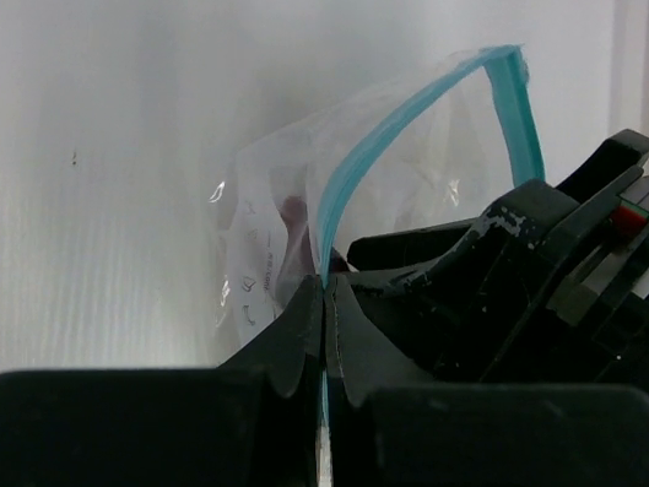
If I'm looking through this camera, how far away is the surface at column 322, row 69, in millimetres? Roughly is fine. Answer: 245 millimeters
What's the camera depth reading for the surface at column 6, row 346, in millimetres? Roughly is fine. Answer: 199 millimeters
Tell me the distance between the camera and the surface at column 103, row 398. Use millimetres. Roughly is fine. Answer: 34 millimeters
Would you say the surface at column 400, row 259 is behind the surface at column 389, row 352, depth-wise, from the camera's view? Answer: yes
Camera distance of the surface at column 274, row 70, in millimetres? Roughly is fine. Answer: 235 millimeters
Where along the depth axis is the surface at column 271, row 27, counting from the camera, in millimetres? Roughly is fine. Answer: 232 millimeters
